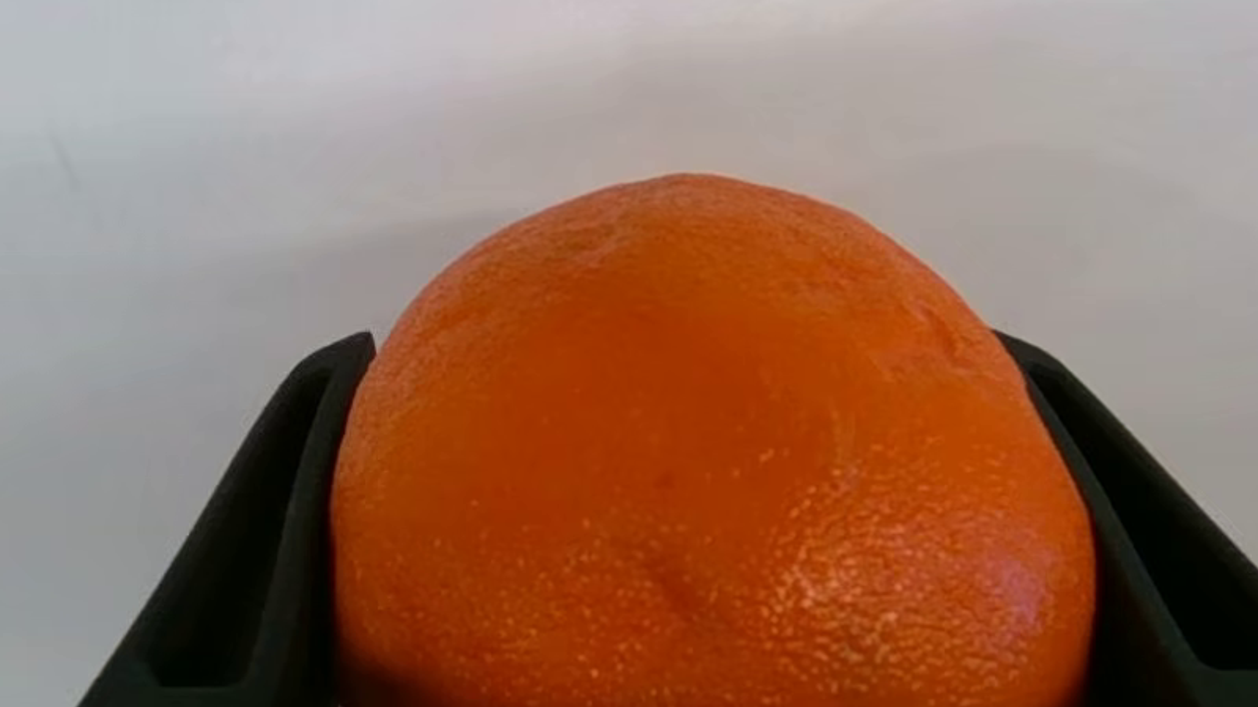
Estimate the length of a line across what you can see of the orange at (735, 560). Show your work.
Physical size ≈ 6.2 cm
Edges: (336, 560), (1093, 560)
Size in the image = 1093 - 336 = 757 px
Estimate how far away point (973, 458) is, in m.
0.078
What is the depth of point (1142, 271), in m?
0.168
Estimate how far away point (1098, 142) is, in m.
0.162
